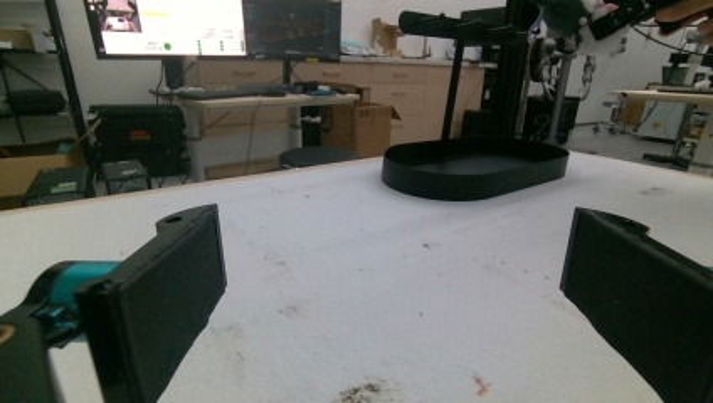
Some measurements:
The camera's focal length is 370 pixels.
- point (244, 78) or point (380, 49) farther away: point (380, 49)
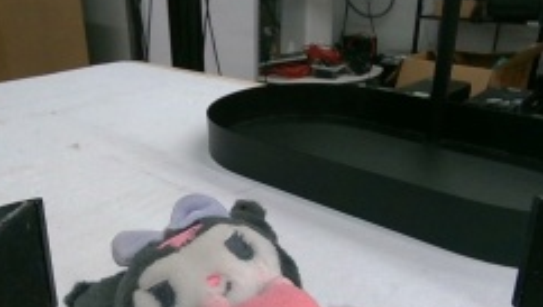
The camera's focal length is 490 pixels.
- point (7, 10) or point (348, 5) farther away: point (348, 5)
